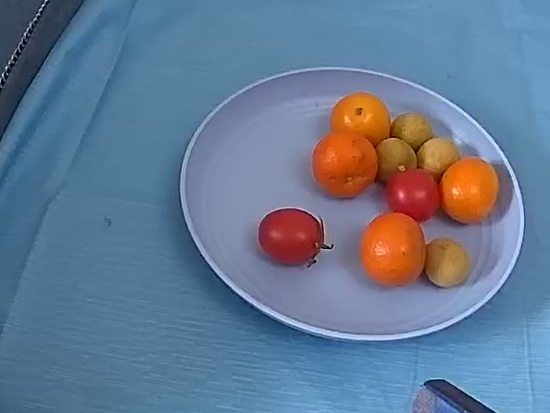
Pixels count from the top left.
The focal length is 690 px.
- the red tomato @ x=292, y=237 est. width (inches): 1.3
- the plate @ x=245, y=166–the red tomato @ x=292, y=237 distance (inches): 2.6
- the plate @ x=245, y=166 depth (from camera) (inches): 16.0
